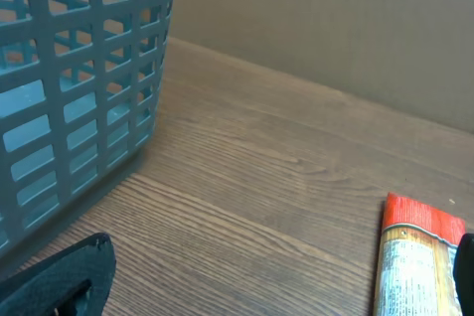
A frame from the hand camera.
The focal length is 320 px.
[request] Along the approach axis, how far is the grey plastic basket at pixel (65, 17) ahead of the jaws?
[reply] 110 mm ahead.
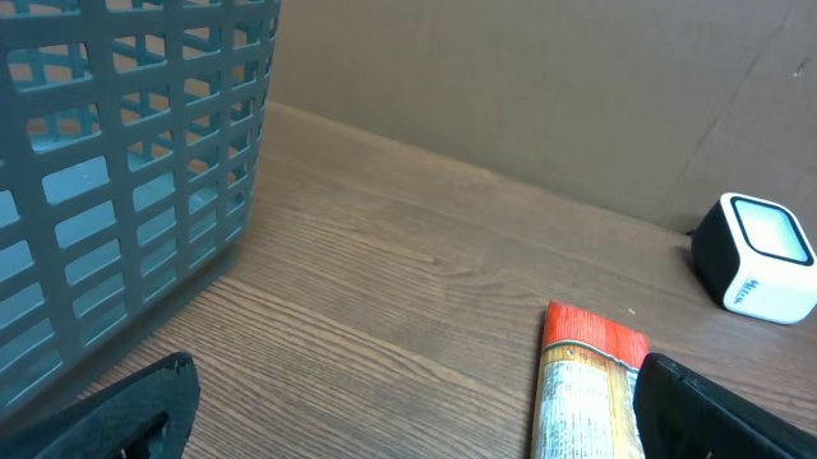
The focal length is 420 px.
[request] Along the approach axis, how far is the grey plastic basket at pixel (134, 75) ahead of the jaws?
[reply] 110 mm ahead.
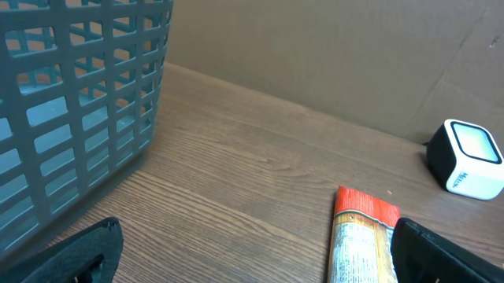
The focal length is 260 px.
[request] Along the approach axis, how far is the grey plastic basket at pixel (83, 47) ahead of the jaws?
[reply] 110 mm ahead.
